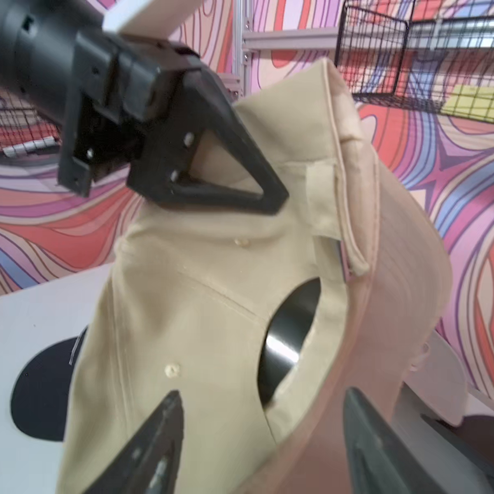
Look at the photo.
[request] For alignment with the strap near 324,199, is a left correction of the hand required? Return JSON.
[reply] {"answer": false}
